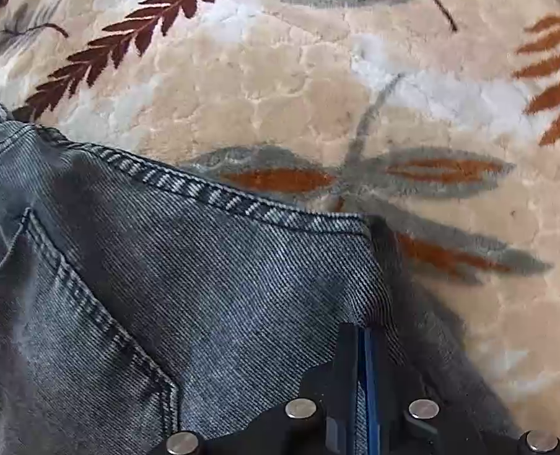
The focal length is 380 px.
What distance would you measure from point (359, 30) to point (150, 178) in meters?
0.135

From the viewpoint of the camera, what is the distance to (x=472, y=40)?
17.8 cm

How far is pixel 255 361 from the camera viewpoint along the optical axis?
12.3cm

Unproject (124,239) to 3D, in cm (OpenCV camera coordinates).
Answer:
(-6.1, 0.5, 13.9)

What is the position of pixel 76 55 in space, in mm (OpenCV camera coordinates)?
(-149, -118, 221)

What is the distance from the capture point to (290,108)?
17.6 cm

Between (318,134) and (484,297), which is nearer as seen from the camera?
(484,297)

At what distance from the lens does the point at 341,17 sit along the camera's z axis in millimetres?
194

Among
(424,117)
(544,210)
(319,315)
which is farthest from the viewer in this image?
(424,117)

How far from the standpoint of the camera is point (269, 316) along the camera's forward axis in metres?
0.125

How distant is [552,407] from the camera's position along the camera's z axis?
0.366 ft

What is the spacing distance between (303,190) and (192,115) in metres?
0.072

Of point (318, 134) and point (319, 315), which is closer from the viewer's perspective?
point (319, 315)

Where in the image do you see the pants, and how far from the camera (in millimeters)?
(120, 291), 133 millimeters

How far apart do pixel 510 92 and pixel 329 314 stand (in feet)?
0.490

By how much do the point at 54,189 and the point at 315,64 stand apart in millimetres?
137

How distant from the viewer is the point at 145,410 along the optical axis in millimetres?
122

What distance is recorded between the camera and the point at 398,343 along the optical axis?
0.114m
